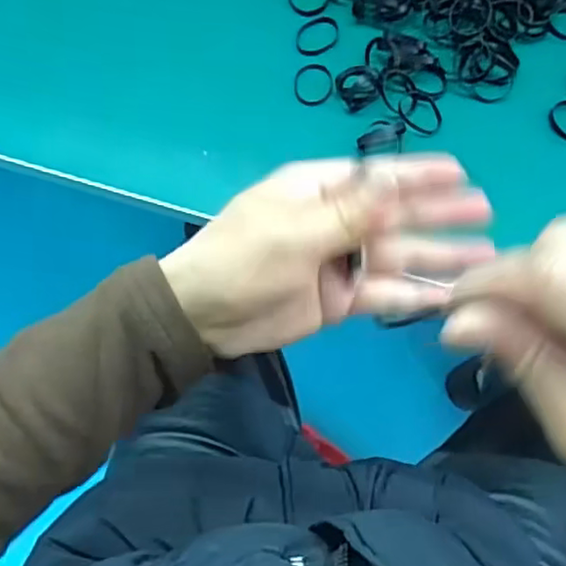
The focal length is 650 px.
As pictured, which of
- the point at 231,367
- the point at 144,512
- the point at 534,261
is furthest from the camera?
the point at 231,367

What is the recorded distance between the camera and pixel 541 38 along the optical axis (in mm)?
408

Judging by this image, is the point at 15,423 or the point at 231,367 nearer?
the point at 15,423

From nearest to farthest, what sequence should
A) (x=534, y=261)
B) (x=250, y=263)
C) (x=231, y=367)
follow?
(x=534, y=261) < (x=250, y=263) < (x=231, y=367)

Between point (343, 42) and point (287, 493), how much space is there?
286mm

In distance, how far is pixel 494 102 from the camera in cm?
40.2

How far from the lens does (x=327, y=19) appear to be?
16.26 inches

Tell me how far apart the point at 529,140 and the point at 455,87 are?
0.189ft

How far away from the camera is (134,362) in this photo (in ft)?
0.89

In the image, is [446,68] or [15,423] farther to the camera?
[446,68]

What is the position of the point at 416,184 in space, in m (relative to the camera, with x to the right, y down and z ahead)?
(0.061, -0.045, 0.295)

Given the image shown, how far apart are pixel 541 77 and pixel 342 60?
12.7cm

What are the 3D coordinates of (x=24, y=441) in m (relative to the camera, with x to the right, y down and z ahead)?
(-0.104, 0.063, 0.263)

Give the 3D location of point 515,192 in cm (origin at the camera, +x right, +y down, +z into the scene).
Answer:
(14.6, -5.7, 40.3)

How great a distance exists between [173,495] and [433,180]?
249mm

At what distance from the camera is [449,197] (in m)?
0.31

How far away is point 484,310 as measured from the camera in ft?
0.65

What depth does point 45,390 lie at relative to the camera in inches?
10.44

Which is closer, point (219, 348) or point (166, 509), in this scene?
point (219, 348)

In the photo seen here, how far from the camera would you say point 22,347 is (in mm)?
278

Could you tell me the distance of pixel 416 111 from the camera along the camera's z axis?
15.61 inches

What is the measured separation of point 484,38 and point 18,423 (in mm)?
332

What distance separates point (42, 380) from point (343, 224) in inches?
5.44
